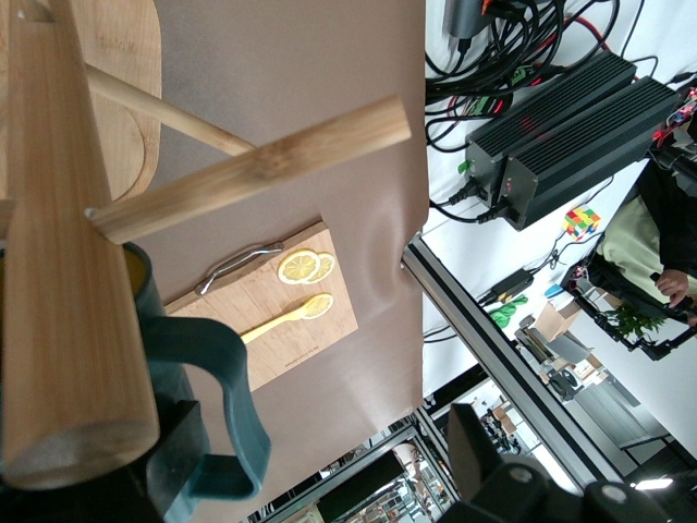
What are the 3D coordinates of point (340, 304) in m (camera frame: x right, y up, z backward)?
(-0.019, -0.063, -0.700)

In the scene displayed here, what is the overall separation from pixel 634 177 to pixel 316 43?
41.69 inches

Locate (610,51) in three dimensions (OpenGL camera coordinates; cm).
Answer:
(37.4, 31.0, -60.5)

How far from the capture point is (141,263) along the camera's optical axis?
5.13 inches

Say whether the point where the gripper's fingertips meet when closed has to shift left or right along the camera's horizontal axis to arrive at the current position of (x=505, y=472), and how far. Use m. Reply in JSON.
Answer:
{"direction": "right", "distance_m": 0.049}

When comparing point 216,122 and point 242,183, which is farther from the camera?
point 216,122

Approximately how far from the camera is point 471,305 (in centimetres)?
62.0

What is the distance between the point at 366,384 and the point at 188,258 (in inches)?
31.08

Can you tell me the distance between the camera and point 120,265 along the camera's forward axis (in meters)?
0.115

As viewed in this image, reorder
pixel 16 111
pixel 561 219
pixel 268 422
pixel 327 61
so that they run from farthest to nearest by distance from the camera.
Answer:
pixel 561 219 > pixel 268 422 > pixel 327 61 > pixel 16 111

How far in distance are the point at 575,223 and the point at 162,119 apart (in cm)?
102.5

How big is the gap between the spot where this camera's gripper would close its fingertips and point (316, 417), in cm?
103.1

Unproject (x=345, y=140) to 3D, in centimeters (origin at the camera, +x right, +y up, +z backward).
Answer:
(-0.2, 3.3, -11.0)

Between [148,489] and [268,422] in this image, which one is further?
[268,422]

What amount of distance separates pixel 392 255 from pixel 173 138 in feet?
1.320

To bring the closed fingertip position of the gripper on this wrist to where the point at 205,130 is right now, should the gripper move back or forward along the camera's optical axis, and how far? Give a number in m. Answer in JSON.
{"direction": "forward", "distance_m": 0.050}

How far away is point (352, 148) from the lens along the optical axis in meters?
0.111

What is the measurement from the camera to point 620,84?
57.7 cm

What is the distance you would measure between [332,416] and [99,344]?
119.1 cm

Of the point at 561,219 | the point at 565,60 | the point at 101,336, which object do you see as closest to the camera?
the point at 101,336

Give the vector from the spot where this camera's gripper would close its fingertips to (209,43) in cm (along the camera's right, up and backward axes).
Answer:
(-9.7, 23.1, -15.3)

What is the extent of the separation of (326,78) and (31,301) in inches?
13.78

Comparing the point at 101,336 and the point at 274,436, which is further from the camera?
the point at 274,436

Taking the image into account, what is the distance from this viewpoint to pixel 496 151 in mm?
562

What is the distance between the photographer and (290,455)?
1287 millimetres

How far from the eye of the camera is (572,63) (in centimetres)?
59.1

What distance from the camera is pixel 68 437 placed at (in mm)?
85
